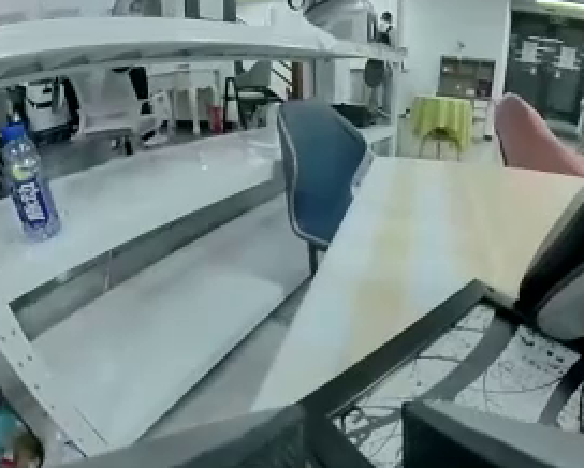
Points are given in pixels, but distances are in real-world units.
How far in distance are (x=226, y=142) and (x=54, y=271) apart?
2.921 ft

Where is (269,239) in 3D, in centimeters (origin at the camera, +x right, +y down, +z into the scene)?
(-10.4, 2.4, 150.1)

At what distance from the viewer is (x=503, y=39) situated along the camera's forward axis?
316.7cm

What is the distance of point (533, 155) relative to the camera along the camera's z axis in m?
0.950

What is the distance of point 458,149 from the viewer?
2777 millimetres

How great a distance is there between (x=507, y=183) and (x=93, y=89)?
2238mm

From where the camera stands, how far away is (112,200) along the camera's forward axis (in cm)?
72.1

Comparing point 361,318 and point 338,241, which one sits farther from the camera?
point 338,241

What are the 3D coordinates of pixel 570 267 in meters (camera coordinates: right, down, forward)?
(0.160, 0.018, 0.146)

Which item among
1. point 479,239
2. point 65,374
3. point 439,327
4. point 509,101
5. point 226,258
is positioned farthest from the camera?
point 226,258

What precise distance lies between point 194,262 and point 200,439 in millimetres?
1305

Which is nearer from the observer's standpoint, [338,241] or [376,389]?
[376,389]

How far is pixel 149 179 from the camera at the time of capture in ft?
2.824

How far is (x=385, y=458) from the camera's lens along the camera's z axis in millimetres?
94

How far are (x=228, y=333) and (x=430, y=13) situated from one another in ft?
14.428

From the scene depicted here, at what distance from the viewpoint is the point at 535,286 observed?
0.475 feet

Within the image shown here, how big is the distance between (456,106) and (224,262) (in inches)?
97.44

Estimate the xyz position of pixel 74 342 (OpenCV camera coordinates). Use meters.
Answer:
(-0.711, 0.336, 0.948)

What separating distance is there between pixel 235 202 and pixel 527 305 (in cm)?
166.6

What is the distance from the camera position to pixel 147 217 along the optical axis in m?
0.669

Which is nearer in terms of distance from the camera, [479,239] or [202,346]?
[479,239]

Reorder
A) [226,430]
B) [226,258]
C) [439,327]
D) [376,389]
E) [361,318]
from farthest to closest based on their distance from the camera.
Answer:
[226,258], [361,318], [439,327], [376,389], [226,430]

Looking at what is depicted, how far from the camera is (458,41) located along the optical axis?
343.3cm
